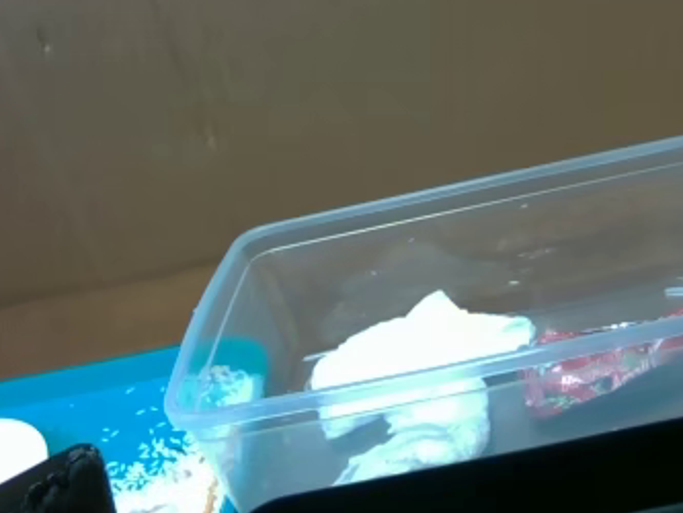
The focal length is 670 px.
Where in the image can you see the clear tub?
(556, 284)

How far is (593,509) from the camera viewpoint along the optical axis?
27.9cm

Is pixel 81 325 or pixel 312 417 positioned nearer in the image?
pixel 312 417

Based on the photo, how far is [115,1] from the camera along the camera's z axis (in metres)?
0.56

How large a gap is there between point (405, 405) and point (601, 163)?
0.22 m

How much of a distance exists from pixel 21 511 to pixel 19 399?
1.559 feet

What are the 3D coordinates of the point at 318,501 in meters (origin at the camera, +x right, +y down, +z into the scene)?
(-0.009, 0.104, 0.288)

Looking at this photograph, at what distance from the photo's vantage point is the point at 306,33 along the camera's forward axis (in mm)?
559

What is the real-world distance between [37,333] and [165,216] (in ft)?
0.49

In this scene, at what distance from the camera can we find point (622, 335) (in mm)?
256

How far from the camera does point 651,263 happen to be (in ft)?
1.40

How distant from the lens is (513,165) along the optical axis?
60.2 cm

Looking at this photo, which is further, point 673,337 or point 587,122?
point 587,122

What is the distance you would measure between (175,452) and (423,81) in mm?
355

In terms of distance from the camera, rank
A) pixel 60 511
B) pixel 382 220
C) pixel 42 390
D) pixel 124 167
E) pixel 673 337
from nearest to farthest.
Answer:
pixel 60 511 < pixel 673 337 < pixel 382 220 < pixel 42 390 < pixel 124 167

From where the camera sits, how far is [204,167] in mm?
622

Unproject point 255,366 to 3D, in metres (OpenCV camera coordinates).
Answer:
(-0.048, 0.062, 0.390)

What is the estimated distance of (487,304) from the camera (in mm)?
450
